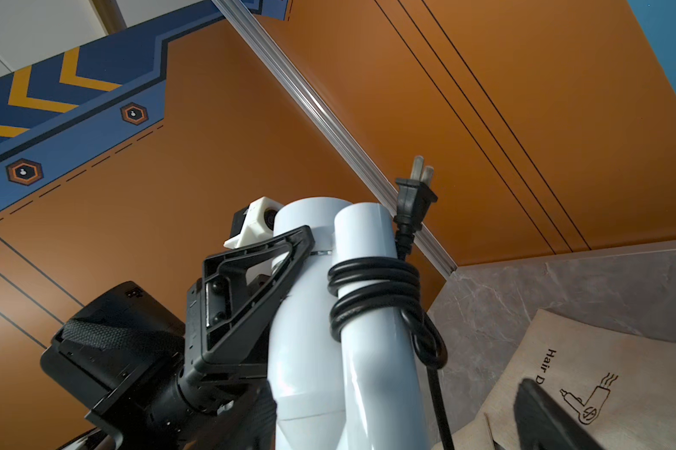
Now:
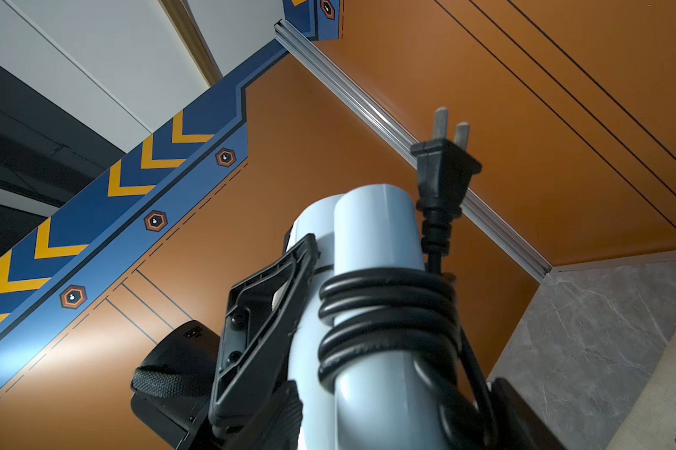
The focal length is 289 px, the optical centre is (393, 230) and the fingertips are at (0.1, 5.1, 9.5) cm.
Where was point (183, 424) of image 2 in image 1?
[108, 381]
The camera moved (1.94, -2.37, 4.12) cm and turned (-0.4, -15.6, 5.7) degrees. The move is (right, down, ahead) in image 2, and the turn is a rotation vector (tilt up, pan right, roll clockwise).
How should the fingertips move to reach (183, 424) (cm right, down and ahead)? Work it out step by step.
In image 1: (108, 381)
Lens distortion: small
Corrected for the turn = (108, 381) rotated by (0.4, 15.6, -5.7) degrees = (245, 370)
Disparity in x = 245 − 183 = 62 px
Pixels from centre = 245 − 393 = -148 px
Depth = (focal length × move right − pixels from centre × move ahead) ÷ disparity = (289 × 1.94 − (-148) × 4.12) ÷ 62 = (560.66 − (-609.76)) ÷ 62 = 1170.42 ÷ 62 = 18.9 cm
Right of the camera ≈ -13.8 cm
Down from the camera ≈ 11.9 cm
Offset = (right, down, depth) − fingertips = (-13.8, 11.9, 18.9) − (0.1, 5.1, 9.5) = (-13.9, 6.8, 9.4) cm
Would closing now pinch that exact spot? no
